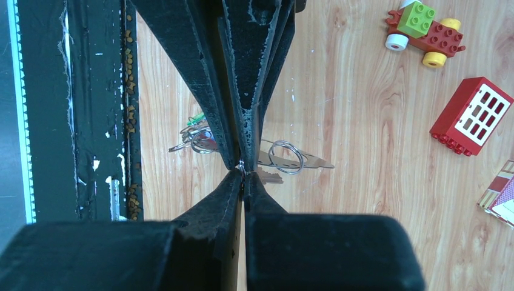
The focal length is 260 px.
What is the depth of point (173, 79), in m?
0.35
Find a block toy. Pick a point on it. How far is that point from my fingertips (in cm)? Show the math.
Where the fingertips would meet: at (243, 175), depth ≈ 14.9 cm
Block toy: at (479, 104), depth ≈ 36.7 cm
Ahead = object depth - fingertip depth = 36.7 - 14.9 = 21.8 cm
Right of the fingertips ≈ 32.7 cm
Down from the fingertips ≈ -7.4 cm
Total distance = √(ahead² + right² + down²) = √(21.8² + 32.7² + (-7.4)²) = 40.0 cm
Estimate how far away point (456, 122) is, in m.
0.37
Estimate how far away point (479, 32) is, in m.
0.39
